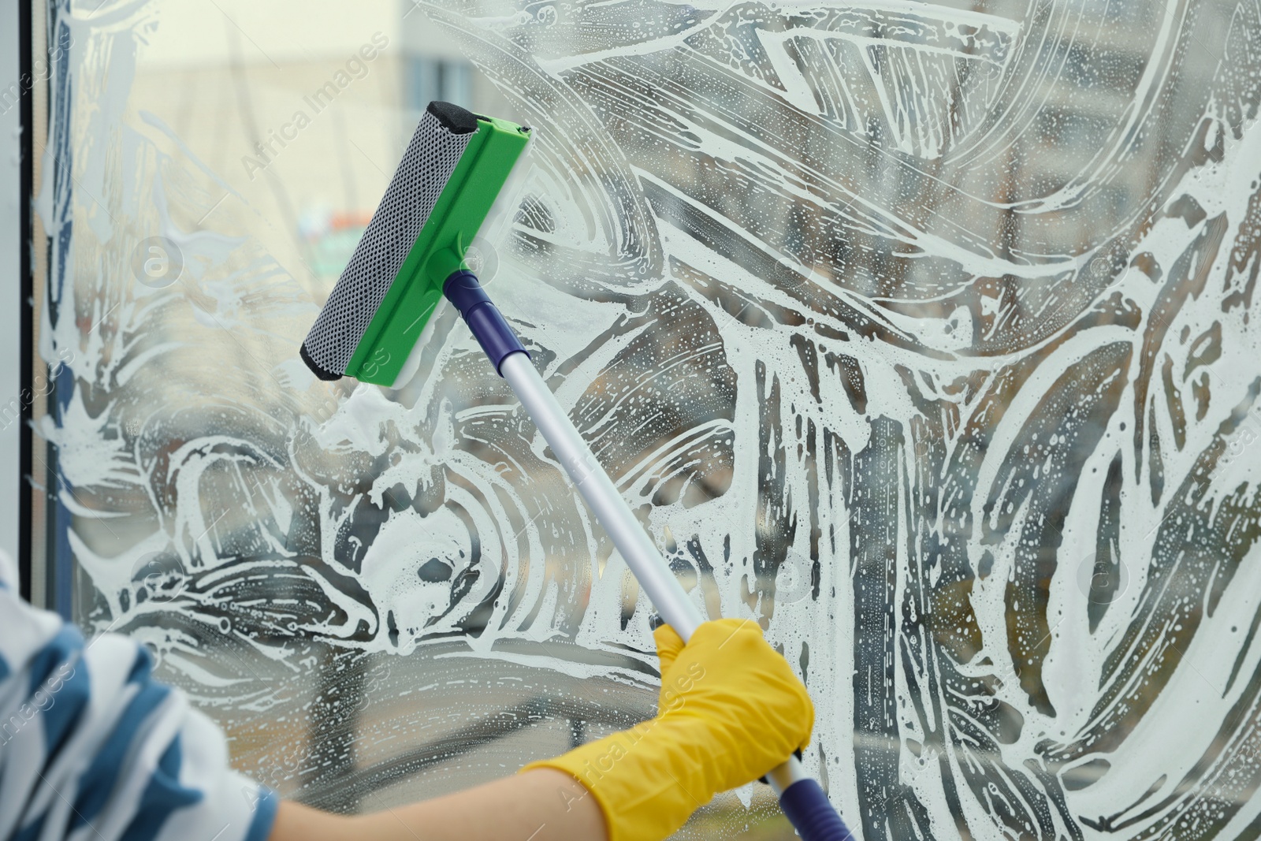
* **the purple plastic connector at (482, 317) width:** 24 mm
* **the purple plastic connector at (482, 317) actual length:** 66 mm
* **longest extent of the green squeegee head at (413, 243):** 206 mm
